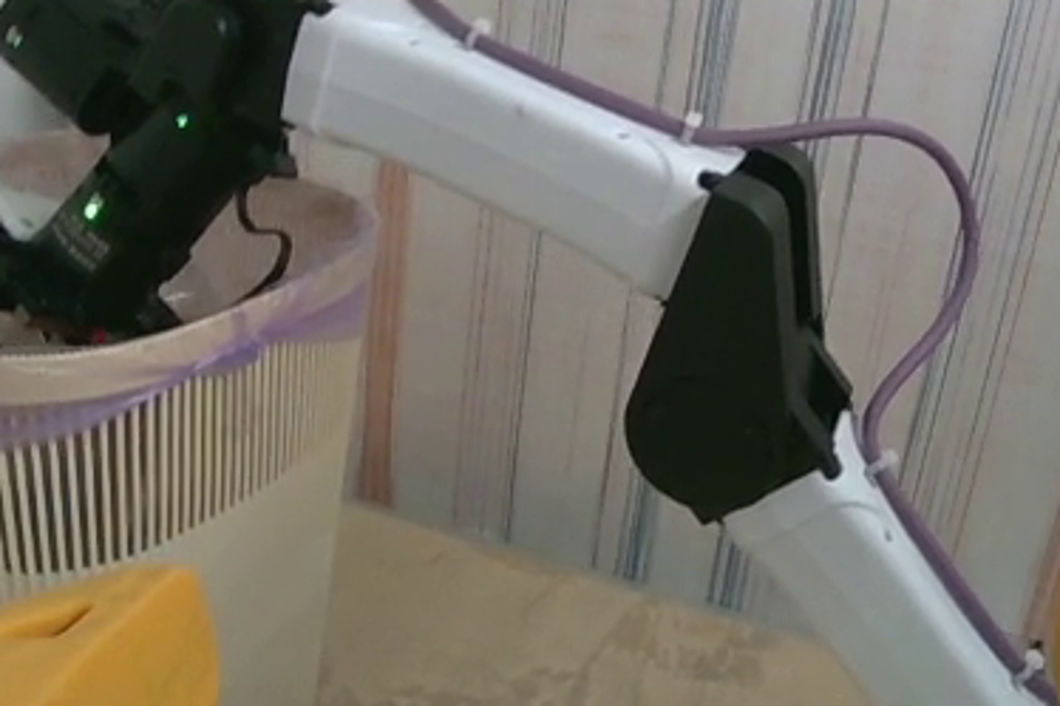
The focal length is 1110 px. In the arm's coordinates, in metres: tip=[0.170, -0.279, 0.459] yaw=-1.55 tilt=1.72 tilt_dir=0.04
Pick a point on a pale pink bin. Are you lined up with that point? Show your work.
Pale pink bin: pixel (32, 491)
Where the gripper would land if lowered vertically: below the image
Gap right in the image ≈ -0.213 m
Gap up in the image ≈ 0.300 m
Image right, in the arm's axes = (cos(yaw), sin(yaw)) = (cos(-1.55), sin(-1.55)) = (0.021, -1.000)
Image up, in the arm's axes = (-sin(yaw), cos(yaw)) = (1.000, 0.021)
Move = gap right * image right + gap up * image up = -0.213 * (0.021, -1.000) + 0.300 * (1.000, 0.021) = (0.296, 0.219) m
Target = tip + move = (0.170, -0.279) + (0.296, 0.219) = (0.466, -0.060) m
Length of the move = sqrt(0.296^2 + 0.219^2) = 0.368 m
Lined up (within 0.02 m)? 0.368 >= 0.02, so no
